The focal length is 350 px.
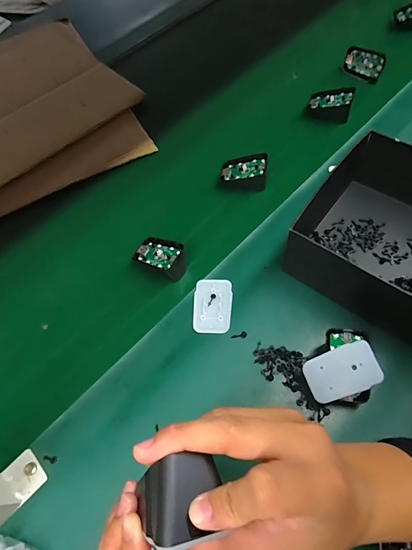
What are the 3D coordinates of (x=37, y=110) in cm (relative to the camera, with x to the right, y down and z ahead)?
(-29.2, -28.6, 60.2)

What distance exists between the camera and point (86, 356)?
0.414 metres

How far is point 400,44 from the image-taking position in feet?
2.200

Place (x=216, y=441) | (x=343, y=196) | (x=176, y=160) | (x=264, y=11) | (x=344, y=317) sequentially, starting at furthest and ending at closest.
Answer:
(x=264, y=11) → (x=176, y=160) → (x=343, y=196) → (x=344, y=317) → (x=216, y=441)

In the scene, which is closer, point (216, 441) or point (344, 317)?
point (216, 441)

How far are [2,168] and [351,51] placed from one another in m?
0.628

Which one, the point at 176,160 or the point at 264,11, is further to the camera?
the point at 264,11

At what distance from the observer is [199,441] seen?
0.182 metres

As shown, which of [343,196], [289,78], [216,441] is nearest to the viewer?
[216,441]

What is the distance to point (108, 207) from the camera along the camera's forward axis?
50.9cm

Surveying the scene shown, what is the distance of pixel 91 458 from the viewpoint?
34.9cm

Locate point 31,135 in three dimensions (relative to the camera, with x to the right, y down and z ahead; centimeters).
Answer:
(-29.7, -23.7, 59.0)

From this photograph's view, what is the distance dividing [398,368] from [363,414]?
6.3 cm

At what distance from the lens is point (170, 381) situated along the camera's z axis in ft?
1.232

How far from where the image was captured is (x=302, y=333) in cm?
38.6

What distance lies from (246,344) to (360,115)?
0.430 metres

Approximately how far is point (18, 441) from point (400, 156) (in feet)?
1.776

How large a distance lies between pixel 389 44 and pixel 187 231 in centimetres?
57.4

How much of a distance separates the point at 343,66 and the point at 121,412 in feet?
2.196

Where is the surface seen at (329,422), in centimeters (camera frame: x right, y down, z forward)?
(12.2, 14.5, 34.3)

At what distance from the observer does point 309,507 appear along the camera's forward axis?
6.37 inches

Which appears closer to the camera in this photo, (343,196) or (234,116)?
(343,196)

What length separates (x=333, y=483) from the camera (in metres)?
0.171
